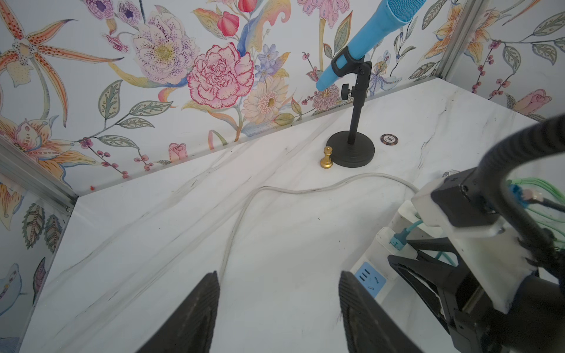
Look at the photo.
the gold pawn at pixel (326, 163) left or right of hand:
Right.
the gold pawn at pixel (326, 163) forward distance from tips along the tool axis:
34.6cm.
